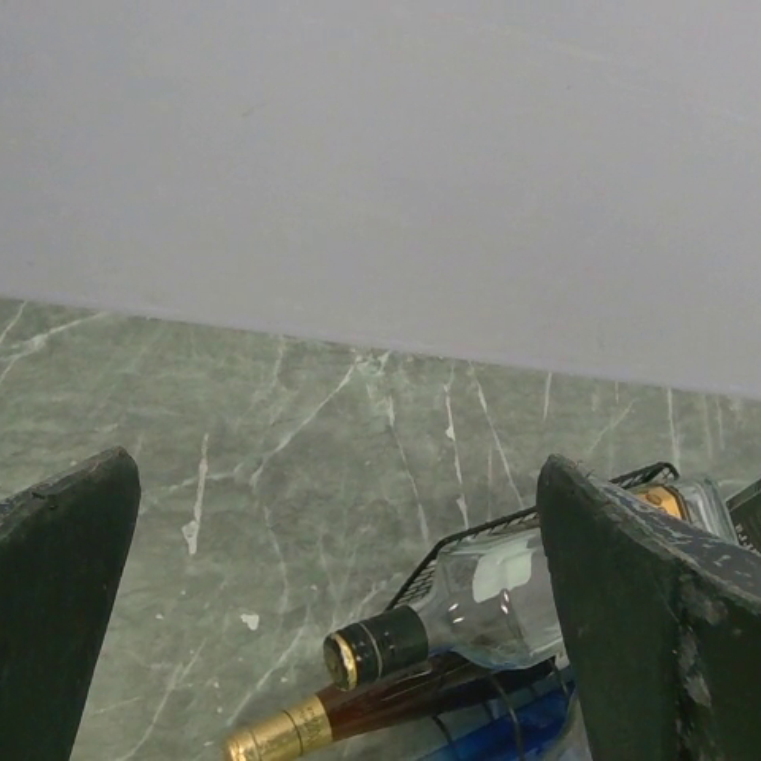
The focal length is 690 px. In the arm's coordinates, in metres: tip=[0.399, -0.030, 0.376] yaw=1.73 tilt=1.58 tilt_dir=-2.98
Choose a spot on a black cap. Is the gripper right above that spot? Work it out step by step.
Black cap: pixel (371, 649)
Where the gripper would land: below the image
Gap right in the image: about 0.066 m
Gap up in the image: about 0.031 m
Image right, in the arm's axes = (cos(yaw), sin(yaw)) = (cos(1.73), sin(1.73)) = (-0.159, 0.987)
Image up, in the arm's axes = (-sin(yaw), cos(yaw)) = (-0.987, -0.159)
Move = gap right * image right + gap up * image up = 0.066 * (-0.159, 0.987) + 0.031 * (-0.987, -0.159) = (-0.041, 0.060) m
Goal = tip + move = (0.399, -0.030) + (-0.041, 0.060) = (0.358, 0.030) m
Distance to move = sqrt((-0.041)^2 + 0.060^2) = 0.073 m
Lined up (within 0.02 m)? 0.073 >= 0.02, so no
